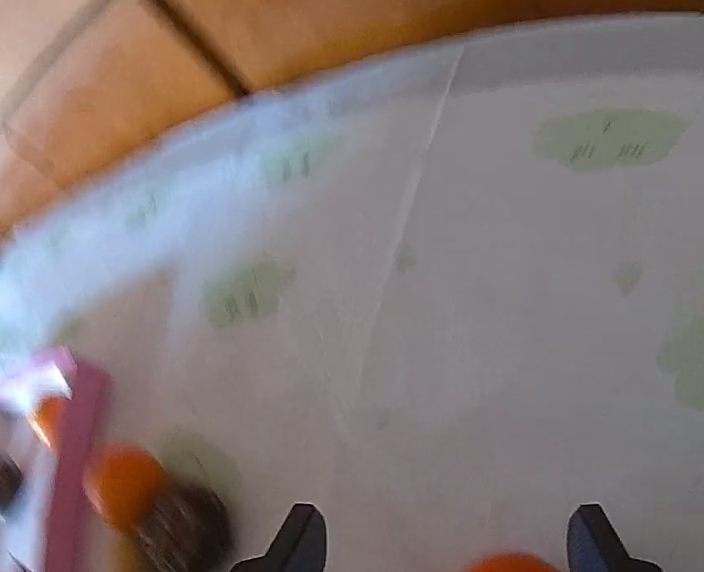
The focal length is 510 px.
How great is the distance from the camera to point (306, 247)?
0.261 metres

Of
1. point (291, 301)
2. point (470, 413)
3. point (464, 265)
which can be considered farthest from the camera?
point (291, 301)

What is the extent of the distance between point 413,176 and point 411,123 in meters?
0.044

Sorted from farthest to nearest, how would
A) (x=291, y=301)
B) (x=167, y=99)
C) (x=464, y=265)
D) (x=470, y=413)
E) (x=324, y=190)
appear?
(x=167, y=99) → (x=324, y=190) → (x=291, y=301) → (x=464, y=265) → (x=470, y=413)

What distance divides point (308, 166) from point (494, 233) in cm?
13.9

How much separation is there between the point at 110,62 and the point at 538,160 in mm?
420

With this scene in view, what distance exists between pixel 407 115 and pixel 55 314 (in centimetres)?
36.5

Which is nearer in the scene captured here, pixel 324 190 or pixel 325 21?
pixel 324 190

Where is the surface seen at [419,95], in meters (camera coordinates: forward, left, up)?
(0.283, -0.035, 0.113)

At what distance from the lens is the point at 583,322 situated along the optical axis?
0.528ft

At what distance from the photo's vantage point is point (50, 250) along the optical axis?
0.549 m

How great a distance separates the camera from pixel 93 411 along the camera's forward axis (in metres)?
0.283

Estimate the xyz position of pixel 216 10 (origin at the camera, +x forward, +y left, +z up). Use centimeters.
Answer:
(35.5, 11.5, 22.0)

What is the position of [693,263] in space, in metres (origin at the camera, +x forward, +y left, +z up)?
(0.149, -0.117, 0.012)

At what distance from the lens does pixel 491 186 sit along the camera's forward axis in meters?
0.216

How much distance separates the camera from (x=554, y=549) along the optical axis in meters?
0.127

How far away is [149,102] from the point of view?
0.469m

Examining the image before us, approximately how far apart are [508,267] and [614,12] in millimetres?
206

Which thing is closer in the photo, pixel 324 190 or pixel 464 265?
pixel 464 265

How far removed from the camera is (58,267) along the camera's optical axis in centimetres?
49.2

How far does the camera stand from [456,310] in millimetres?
192

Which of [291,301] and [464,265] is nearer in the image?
[464,265]

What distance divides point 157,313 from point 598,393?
26.3 centimetres
